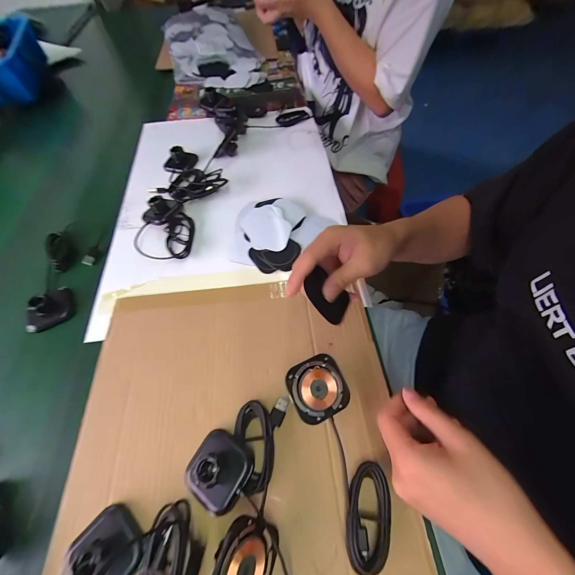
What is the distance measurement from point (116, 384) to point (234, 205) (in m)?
0.329

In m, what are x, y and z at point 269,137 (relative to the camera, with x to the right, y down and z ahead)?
(-0.038, -0.322, 0.576)

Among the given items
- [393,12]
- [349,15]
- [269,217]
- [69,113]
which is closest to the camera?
[269,217]

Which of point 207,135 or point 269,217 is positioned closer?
point 269,217

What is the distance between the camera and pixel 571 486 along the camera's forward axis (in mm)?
234

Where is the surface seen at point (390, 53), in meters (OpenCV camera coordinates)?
(0.194, -0.440, 0.508)

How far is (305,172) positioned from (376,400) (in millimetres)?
422

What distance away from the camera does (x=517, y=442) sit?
28.2 centimetres

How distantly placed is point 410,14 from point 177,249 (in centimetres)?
56.0

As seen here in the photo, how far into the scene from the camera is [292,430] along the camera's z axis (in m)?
0.291

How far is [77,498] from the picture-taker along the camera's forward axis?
26.9 cm

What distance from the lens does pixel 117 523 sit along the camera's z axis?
24.5 centimetres

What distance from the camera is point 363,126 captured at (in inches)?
27.35

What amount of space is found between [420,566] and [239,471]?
179mm

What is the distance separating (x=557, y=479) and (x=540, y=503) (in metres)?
0.030

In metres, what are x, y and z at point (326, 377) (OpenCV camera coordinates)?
(0.041, 0.094, 0.283)

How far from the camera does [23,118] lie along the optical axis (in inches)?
27.37

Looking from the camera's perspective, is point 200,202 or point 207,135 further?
point 207,135

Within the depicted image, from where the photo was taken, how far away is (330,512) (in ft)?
0.835

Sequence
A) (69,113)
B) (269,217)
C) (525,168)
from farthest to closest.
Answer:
(69,113), (269,217), (525,168)

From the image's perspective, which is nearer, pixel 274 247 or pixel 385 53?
pixel 274 247

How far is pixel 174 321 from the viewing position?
362 millimetres

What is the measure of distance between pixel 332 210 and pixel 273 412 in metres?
0.321
